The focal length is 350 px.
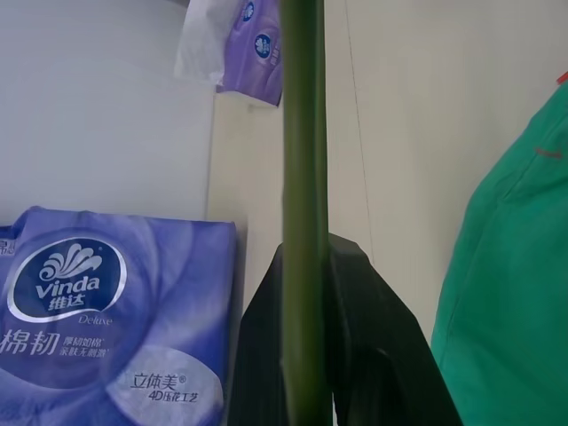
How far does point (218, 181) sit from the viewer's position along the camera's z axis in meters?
0.577

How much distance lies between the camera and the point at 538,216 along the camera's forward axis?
15.1cm

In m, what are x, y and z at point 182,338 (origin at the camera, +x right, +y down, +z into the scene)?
(-0.110, 0.134, 0.376)

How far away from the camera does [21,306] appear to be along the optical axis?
0.370 m

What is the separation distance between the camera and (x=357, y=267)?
0.234ft

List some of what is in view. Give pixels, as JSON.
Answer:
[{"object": "wire hanger", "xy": [303, 204]}]

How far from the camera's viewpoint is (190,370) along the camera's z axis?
1.210 ft

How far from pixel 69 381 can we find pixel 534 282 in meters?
0.412

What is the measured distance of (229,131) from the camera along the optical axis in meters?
0.571

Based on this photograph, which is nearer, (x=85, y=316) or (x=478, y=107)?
(x=478, y=107)

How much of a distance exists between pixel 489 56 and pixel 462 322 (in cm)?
14.7

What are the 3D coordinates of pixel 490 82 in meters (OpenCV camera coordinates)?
(0.114, -0.074, 0.192)

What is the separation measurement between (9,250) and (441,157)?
1.667ft

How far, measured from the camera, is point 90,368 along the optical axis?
1.178 ft

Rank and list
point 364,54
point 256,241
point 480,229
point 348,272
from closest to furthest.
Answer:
1. point 348,272
2. point 480,229
3. point 364,54
4. point 256,241

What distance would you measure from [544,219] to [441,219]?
0.062 m

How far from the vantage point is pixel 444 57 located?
0.733 ft

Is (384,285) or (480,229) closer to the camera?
(384,285)
